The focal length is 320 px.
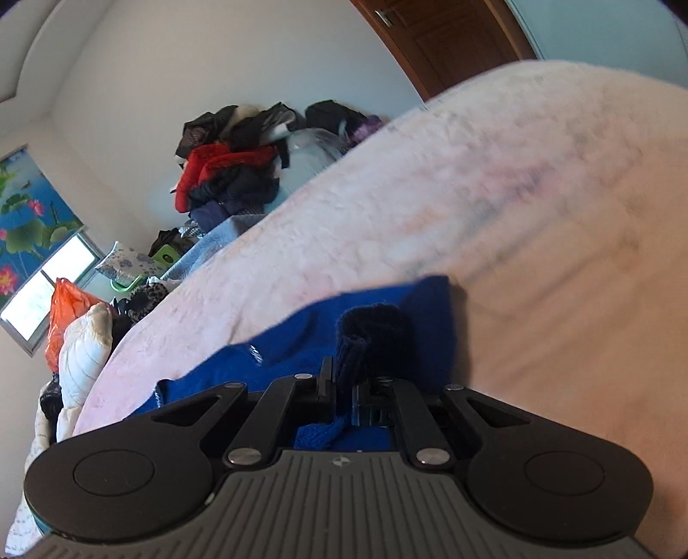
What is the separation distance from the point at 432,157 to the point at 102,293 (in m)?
2.674

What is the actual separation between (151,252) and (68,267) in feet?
2.707

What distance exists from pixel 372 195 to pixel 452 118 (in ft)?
0.550

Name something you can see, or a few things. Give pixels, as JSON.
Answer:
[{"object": "sweater", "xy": [374, 331]}]

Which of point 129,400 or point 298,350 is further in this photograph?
point 129,400

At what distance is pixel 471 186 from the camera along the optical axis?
23.4cm

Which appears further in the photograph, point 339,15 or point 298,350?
point 339,15

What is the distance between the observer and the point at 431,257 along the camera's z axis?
0.206m

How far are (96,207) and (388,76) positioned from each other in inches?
108.95

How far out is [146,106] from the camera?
195.8 centimetres

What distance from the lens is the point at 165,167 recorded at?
90.16 inches

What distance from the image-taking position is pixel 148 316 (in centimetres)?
72.8

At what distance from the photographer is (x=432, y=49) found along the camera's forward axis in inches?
65.49

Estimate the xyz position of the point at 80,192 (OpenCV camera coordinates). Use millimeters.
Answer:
(-2451, -874, 2143)

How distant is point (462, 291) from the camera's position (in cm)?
16.8

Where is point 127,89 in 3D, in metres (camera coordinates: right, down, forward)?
(-1.804, -1.658, 1.842)

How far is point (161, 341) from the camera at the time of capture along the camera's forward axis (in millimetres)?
506

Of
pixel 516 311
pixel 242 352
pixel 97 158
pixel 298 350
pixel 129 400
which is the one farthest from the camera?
pixel 97 158
